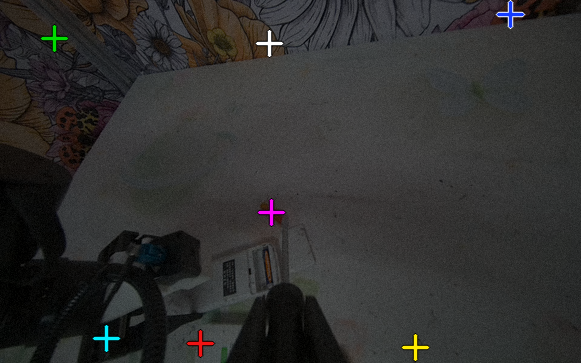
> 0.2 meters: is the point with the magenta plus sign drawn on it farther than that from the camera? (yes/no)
yes
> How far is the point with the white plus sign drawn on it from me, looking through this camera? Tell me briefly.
Estimated at 0.407 meters.
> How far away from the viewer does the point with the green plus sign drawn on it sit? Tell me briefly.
0.468 meters, roughly.
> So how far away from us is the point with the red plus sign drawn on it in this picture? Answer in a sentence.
That's 0.227 meters.
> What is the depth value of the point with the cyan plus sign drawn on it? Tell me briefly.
About 0.163 meters.
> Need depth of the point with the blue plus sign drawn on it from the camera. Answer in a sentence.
It's 0.285 meters away.
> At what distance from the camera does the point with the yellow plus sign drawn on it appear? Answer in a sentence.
It's about 0.184 meters away.
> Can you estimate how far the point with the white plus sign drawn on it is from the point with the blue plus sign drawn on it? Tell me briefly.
About 0.368 meters.
